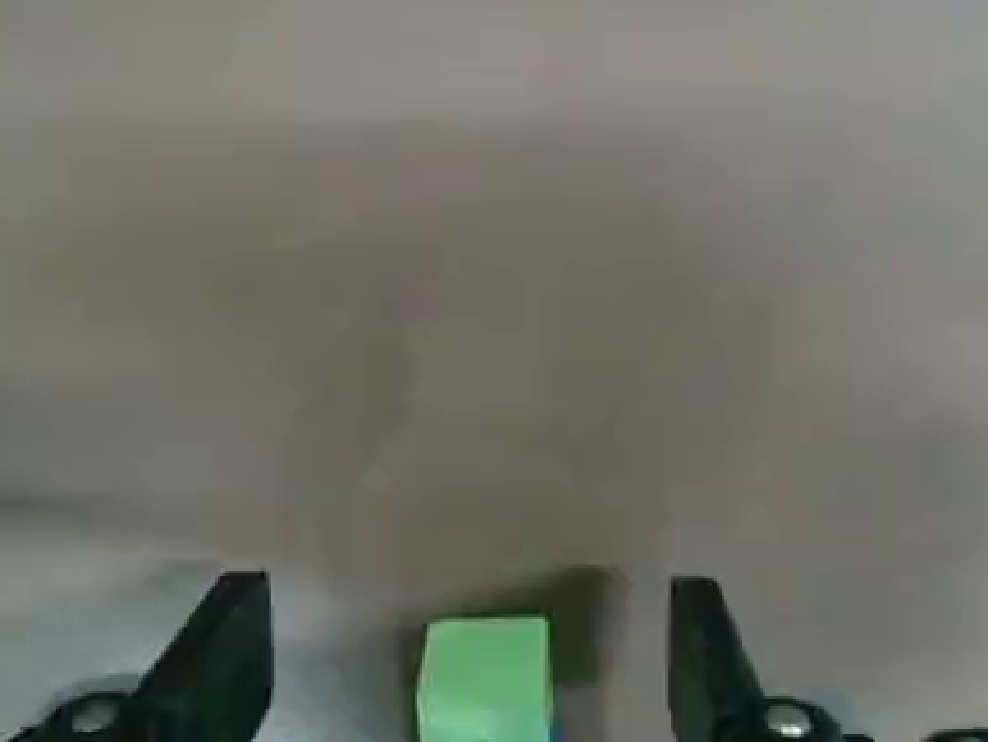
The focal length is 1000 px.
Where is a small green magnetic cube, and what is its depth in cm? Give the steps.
Position in the image: (485, 674)
Edge pixels: (418, 710), (551, 706)
Apparent size = √((551 - 418)² + (710 - 706)²) = 133 px
Actual size ≈ 1.9 cm
Depth = focal length · actual size / apparent size = 1000 · 1.9 / 133 = 14.3 cm
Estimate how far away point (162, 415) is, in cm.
15.5
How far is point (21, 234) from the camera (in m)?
0.148
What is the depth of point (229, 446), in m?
0.156
